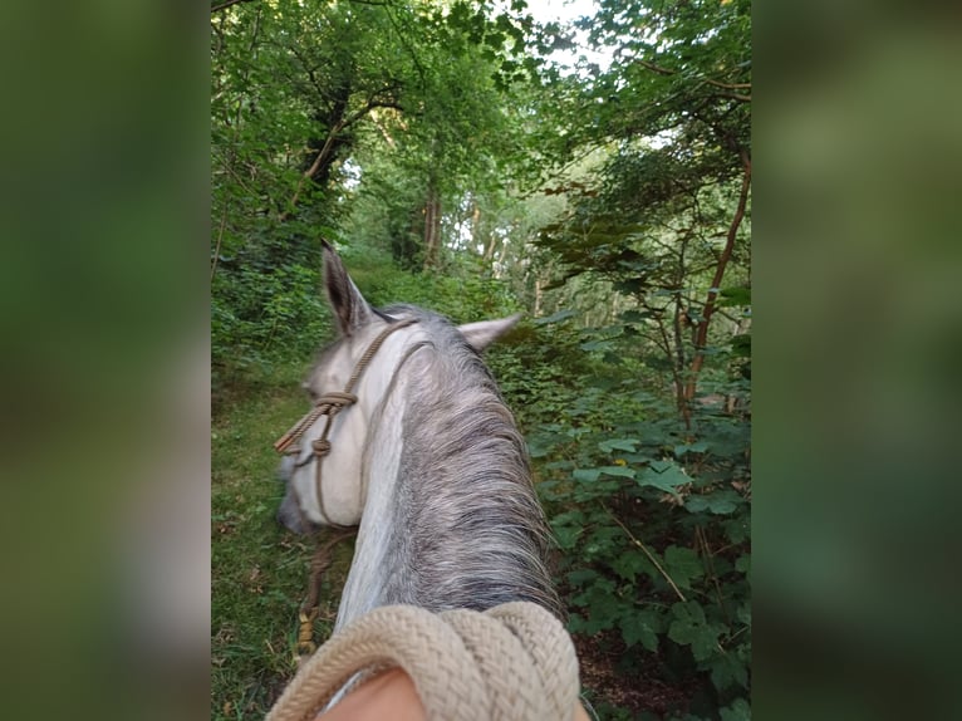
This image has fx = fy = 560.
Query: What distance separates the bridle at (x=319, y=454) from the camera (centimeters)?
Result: Approximately 116.5 centimeters
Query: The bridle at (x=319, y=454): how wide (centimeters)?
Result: Approximately 20.6 centimeters
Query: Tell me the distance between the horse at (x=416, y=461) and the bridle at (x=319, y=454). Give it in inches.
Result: Approximately 13.3 inches
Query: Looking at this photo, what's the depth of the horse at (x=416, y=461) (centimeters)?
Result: Approximately 91.9 centimeters
